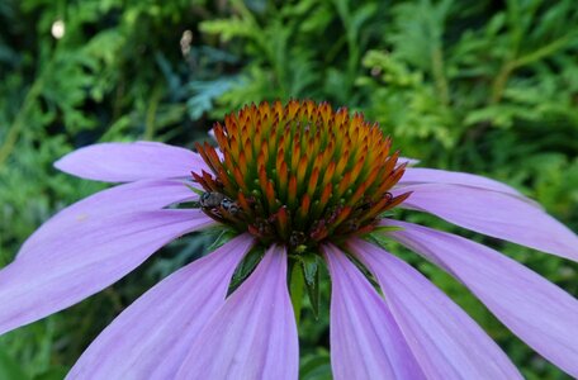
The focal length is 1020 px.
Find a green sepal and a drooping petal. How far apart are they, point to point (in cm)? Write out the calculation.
Green sepal: at (312, 280), depth ≈ 14.1 cm
Drooping petal: at (112, 207), depth ≈ 16.1 cm
Difference in the image plane ≈ 3.2 cm
Depth difference = 16.1 − 14.1 = 2.0 cm
Distance = √(difference in the image plane² + depth difference²) = √(3.2² + 2.0²) = 3.8 cm
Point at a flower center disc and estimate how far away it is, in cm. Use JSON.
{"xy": [299, 174], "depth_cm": 15.5}
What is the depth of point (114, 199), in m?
0.16
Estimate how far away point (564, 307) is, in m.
0.14
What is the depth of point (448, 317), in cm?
13.5
